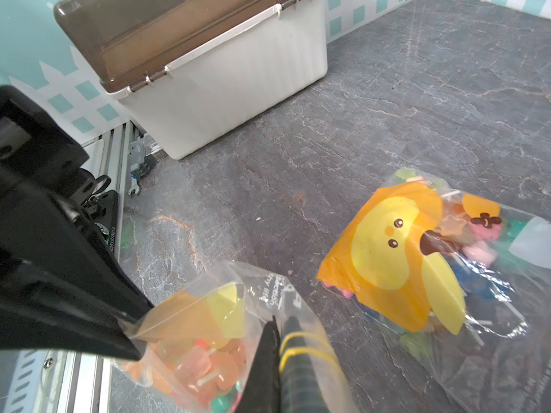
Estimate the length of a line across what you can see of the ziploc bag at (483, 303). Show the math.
Real size ≈ 15.8 cm
Endpoints: (461, 404), (505, 206)
Size in the image = √((505 - 461)² + (404 - 206)²) = 203 px
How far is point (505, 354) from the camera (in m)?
0.150
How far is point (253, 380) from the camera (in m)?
0.066
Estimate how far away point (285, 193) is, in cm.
32.2
